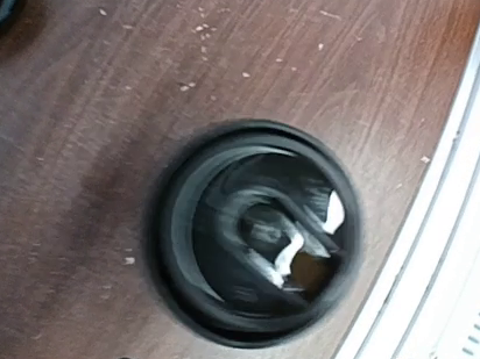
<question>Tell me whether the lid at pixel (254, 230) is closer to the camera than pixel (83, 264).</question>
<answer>Yes</answer>
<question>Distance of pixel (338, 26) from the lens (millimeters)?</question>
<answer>About 288mm</answer>
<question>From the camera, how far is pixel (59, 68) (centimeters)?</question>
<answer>About 25.6cm</answer>
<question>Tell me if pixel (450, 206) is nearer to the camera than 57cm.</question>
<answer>Yes</answer>
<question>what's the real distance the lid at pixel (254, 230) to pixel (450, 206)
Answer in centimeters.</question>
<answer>About 21.7cm</answer>
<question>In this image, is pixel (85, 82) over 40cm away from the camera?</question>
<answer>No</answer>
